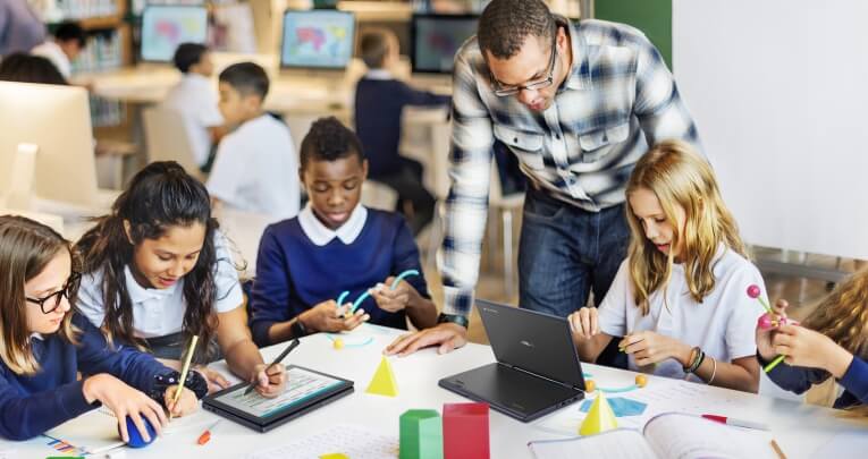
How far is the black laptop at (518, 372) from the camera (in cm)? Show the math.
Edges: (438, 382), (584, 393)
True span ~ 26.3 cm
Span in pixels = sqrt((584 - 438)**2 + (393 - 382)**2) = 146 px
Focal length ~ 1020 px
Depth = focal length * true span / span in pixels = 1020 * 26.3 / 146 = 183.7 cm
